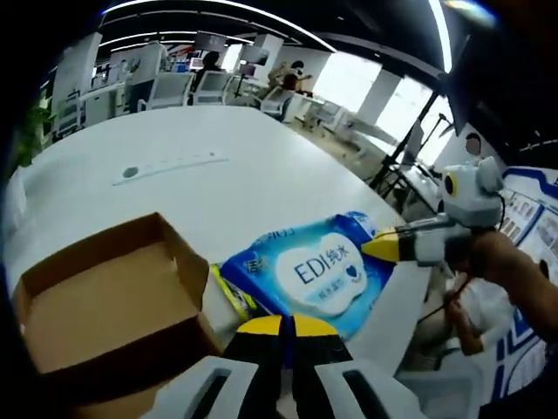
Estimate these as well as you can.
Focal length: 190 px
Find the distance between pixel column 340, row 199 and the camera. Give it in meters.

Approx. 0.479 meters.

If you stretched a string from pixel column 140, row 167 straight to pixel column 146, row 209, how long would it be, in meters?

Approx. 0.150 meters.

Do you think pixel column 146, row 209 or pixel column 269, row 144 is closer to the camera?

Pixel column 146, row 209.

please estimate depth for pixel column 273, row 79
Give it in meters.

Approx. 1.976 meters.

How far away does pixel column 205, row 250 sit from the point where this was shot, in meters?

Approx. 0.244 meters.

